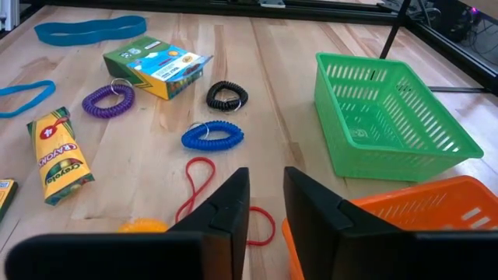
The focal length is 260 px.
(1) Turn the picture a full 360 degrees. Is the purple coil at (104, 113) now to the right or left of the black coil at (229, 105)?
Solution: left
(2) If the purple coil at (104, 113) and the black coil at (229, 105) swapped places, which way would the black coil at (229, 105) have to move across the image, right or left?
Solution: left
